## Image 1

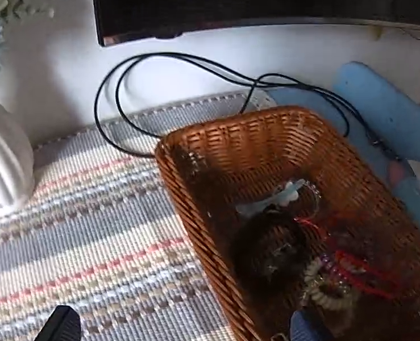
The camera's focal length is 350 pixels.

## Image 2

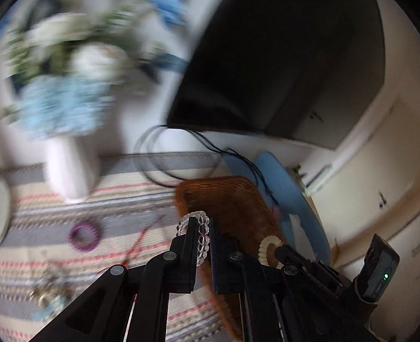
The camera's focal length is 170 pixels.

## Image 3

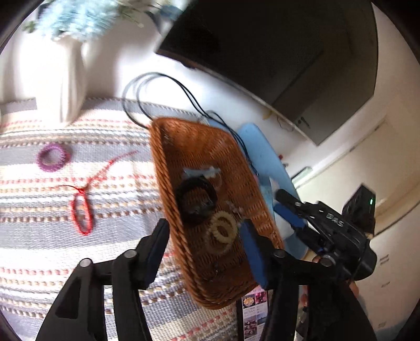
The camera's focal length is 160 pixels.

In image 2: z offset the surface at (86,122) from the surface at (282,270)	65 millimetres
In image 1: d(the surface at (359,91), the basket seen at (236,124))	245 millimetres
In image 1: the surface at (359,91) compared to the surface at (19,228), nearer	the surface at (19,228)
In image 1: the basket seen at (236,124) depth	360 millimetres
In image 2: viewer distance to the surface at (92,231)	217 millimetres
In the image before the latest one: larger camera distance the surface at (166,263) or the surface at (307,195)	the surface at (307,195)
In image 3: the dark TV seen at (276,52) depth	208 millimetres
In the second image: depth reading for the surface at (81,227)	209 millimetres
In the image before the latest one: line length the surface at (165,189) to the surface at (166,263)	284 millimetres
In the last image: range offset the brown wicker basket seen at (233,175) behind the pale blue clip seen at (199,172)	54 millimetres
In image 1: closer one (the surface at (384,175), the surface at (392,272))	the surface at (392,272)
